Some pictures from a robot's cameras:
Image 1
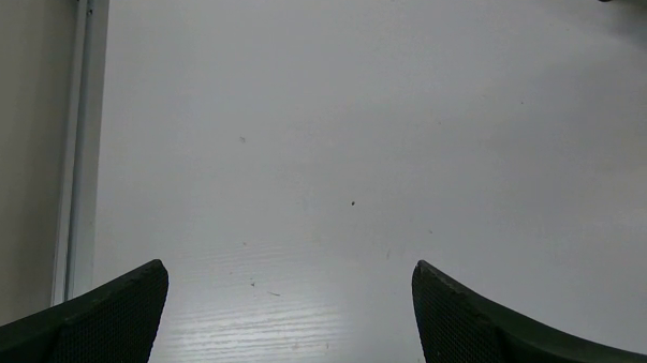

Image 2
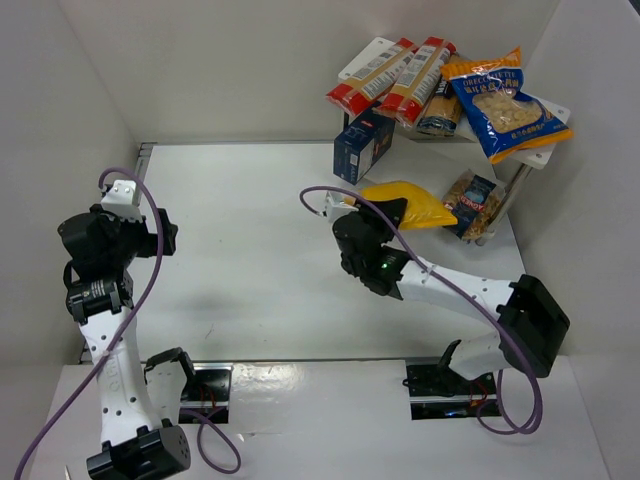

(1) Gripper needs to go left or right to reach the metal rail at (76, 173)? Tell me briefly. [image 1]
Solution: From what I can see, left.
